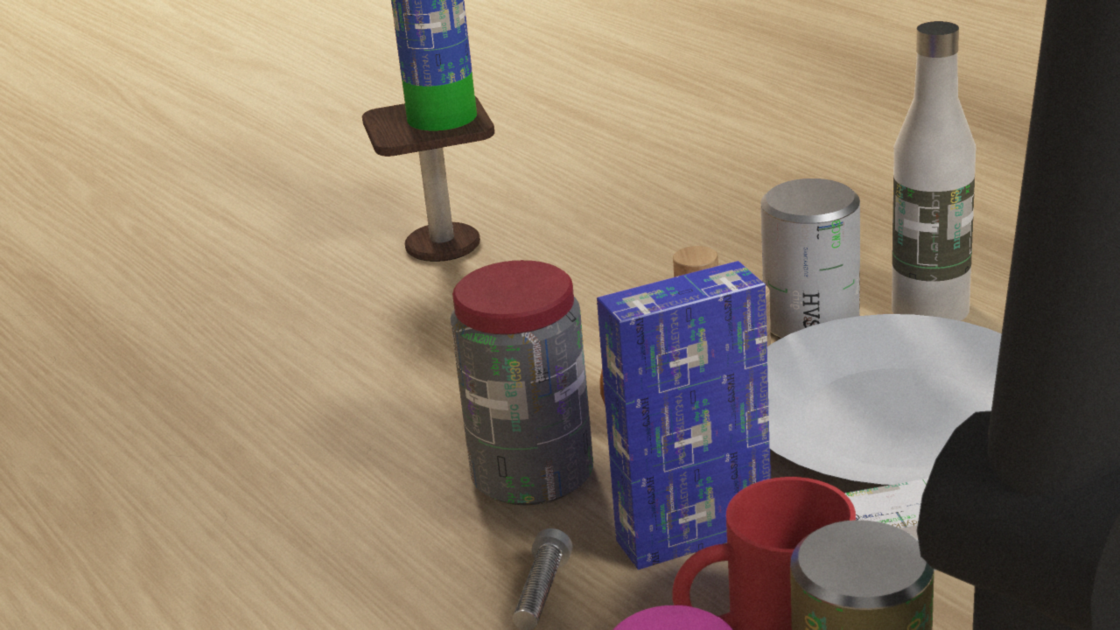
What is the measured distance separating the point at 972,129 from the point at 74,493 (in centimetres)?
91.0

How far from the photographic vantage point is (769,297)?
127.3 cm

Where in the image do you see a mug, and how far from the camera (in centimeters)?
[759, 565], 94.4 centimeters

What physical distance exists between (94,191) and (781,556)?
3.202ft

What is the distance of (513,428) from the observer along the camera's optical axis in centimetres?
110.5

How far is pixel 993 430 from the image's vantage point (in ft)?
2.500

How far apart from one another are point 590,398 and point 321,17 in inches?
39.27

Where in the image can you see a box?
(683, 407)

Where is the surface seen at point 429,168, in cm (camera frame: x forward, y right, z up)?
(145.5, -11.3, 12.6)

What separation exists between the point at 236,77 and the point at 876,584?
1.259 metres

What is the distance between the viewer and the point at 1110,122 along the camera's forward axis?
0.681 meters

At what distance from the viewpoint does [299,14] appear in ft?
6.931

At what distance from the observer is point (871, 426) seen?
118.4 centimetres

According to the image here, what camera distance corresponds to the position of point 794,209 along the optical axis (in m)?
1.255

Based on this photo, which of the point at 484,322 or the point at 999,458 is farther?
the point at 484,322

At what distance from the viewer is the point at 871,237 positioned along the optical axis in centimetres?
144.8

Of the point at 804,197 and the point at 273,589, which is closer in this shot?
the point at 273,589

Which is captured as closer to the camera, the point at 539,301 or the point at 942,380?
the point at 539,301

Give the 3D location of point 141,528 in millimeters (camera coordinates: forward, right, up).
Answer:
(1155, -286, -145)
